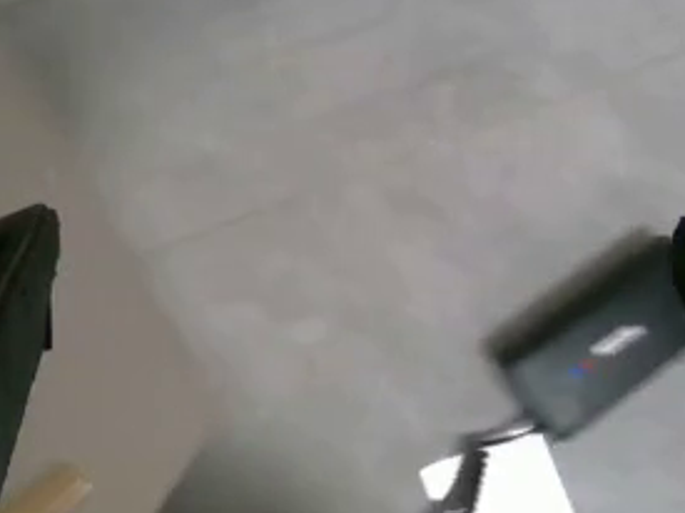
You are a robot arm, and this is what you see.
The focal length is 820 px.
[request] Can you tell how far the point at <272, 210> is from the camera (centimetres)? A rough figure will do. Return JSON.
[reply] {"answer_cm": 81}
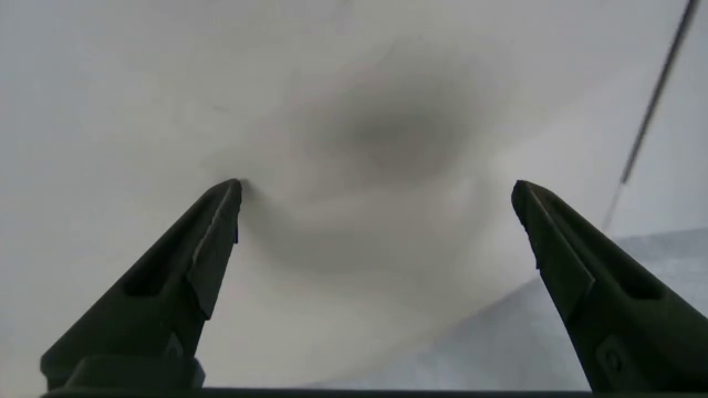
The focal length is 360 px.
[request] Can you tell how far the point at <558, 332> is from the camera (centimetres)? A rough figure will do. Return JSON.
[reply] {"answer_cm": 59}
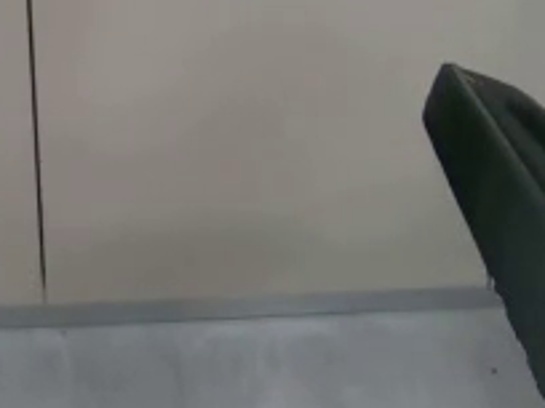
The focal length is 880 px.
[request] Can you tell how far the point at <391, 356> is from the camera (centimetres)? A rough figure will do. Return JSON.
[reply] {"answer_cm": 90}
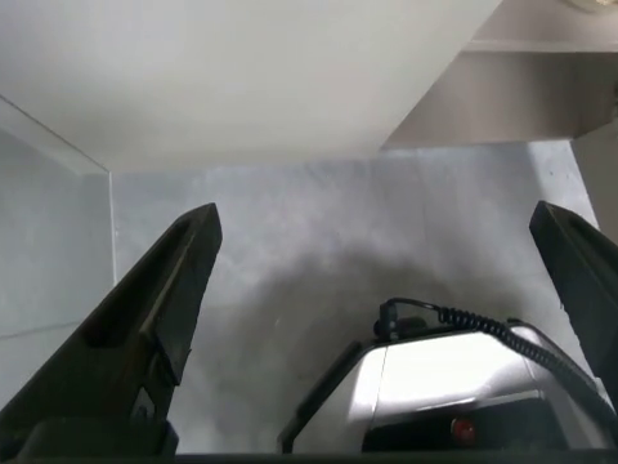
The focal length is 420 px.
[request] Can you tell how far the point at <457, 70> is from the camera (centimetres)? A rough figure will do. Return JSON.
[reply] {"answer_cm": 72}
